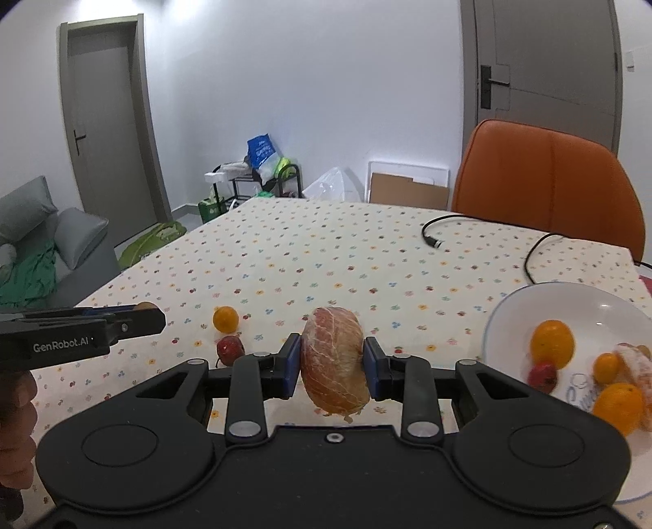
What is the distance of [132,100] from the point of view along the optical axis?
1.931m

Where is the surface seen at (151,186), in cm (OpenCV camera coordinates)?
(-169.2, -76.4, 236.4)

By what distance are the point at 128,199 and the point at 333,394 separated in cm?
286.2

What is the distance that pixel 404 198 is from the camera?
5.291 ft

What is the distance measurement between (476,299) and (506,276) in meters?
0.061

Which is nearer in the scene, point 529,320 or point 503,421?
point 503,421

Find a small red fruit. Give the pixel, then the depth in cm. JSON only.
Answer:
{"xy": [541, 376], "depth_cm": 16.1}

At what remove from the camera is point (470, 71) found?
1.159 meters

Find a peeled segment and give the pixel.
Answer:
(635, 364)

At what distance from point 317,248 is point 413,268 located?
123mm

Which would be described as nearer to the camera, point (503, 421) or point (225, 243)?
point (503, 421)

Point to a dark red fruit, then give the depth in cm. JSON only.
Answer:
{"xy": [230, 350], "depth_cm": 21.3}

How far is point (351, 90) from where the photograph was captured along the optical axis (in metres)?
1.497

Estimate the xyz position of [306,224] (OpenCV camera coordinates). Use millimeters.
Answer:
(-43, -68, 450)

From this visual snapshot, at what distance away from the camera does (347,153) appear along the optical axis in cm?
170.9

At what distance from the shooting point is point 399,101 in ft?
4.667

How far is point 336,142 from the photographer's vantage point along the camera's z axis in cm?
169.8

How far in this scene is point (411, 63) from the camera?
1.281 metres

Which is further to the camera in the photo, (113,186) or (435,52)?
(113,186)

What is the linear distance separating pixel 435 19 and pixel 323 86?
76.1 centimetres
